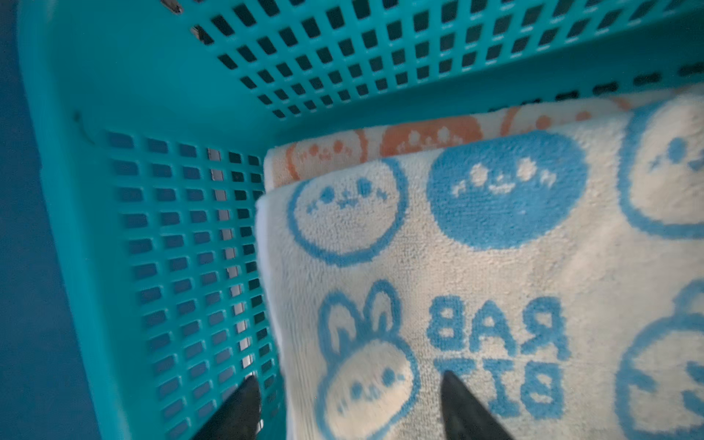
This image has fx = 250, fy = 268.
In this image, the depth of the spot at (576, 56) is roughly 11.7 centimetres.
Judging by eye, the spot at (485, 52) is 11.7 centimetres from the camera.
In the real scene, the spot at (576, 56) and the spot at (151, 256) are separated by 21.5 centimetres, point to point.
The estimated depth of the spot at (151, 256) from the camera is 10.8 centimetres.
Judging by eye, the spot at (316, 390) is 13.4 centimetres from the camera.
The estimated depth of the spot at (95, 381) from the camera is 9.3 centimetres.
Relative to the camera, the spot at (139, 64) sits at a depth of 9.5 centimetres.
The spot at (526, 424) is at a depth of 11.5 centimetres.
